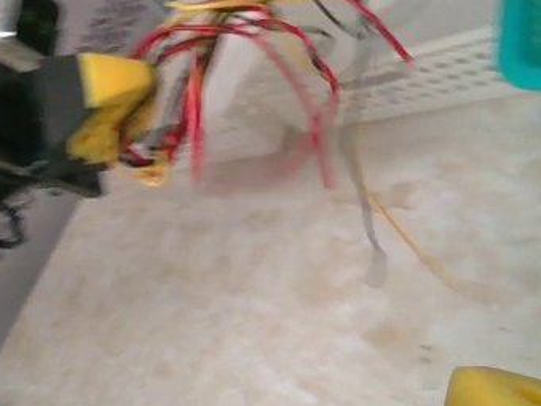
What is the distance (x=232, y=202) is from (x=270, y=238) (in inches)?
3.31

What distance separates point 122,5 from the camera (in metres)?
0.999

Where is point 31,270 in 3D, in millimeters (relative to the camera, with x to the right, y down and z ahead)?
(-345, 99, 879)

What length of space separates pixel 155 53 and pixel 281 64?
0.262 metres

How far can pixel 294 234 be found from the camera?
1.840 feet

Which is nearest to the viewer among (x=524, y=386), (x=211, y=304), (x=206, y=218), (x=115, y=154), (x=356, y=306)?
(x=524, y=386)

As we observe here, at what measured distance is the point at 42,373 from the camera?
69.7 centimetres

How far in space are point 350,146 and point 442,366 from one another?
0.739 feet

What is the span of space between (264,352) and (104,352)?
0.708 feet

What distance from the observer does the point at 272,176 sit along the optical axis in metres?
0.624

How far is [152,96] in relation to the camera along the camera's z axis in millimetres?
344

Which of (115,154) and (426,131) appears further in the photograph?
(426,131)

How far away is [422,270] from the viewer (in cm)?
45.9

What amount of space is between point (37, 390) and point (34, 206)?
0.973 ft

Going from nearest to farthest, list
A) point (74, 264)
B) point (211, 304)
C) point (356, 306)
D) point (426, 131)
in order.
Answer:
point (356, 306), point (426, 131), point (211, 304), point (74, 264)

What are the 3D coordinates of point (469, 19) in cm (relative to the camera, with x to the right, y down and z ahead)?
(17.2, -15.9, 56.0)

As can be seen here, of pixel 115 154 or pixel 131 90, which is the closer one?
pixel 131 90

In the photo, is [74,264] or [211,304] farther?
[74,264]

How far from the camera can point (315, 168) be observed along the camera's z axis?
0.589m

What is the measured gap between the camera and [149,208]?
741mm

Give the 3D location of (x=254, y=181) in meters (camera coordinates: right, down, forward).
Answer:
(-0.017, -0.022, 0.638)

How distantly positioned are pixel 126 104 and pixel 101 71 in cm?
2.3

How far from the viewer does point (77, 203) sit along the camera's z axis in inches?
36.75
